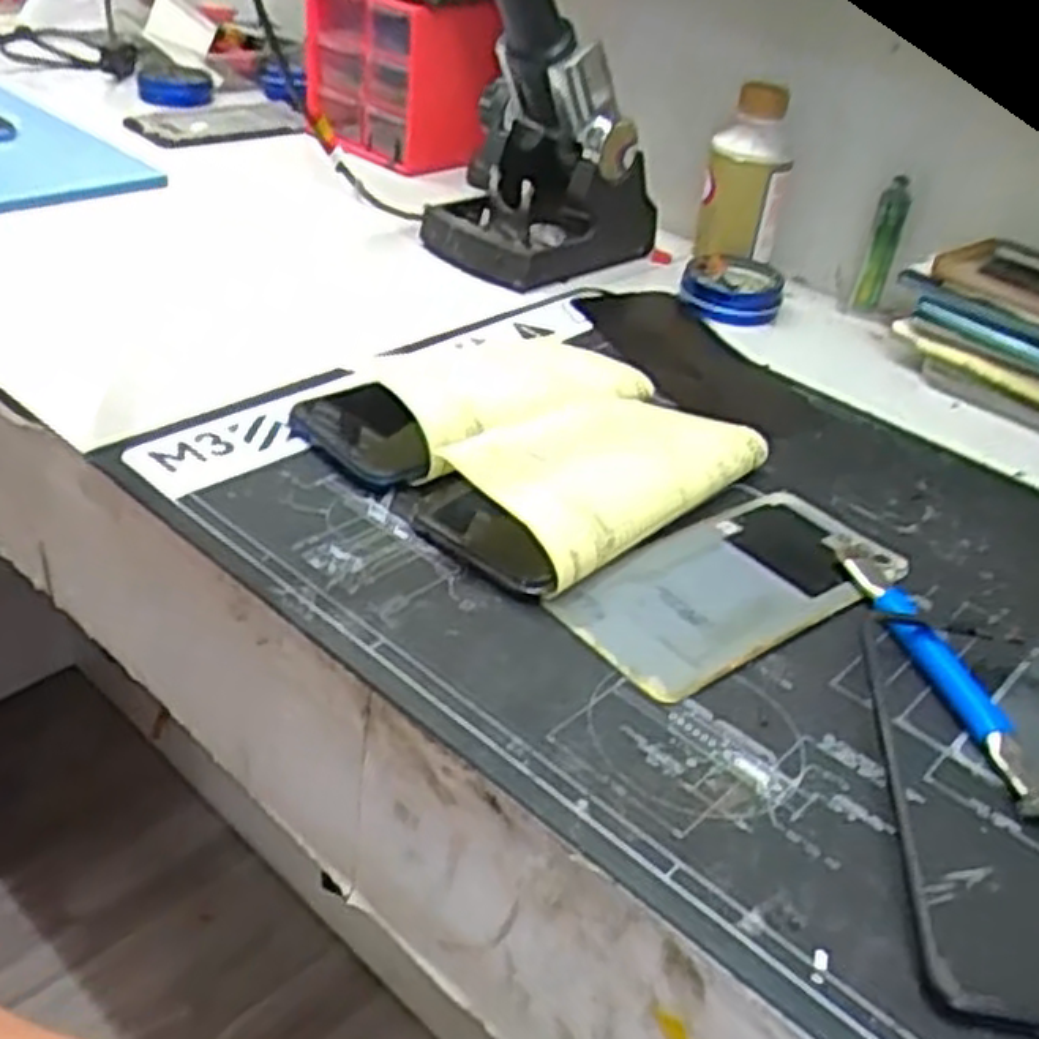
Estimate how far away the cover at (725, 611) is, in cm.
43.5
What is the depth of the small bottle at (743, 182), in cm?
69.4
